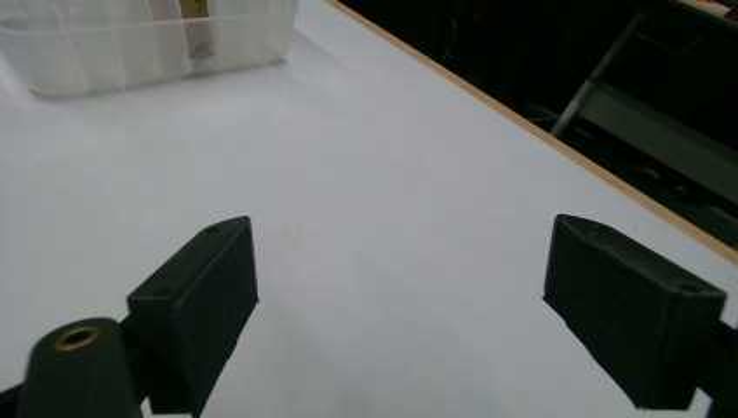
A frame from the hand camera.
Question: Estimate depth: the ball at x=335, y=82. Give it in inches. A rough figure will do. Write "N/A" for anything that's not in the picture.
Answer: N/A

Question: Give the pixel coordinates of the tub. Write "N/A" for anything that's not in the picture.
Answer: x=140, y=42

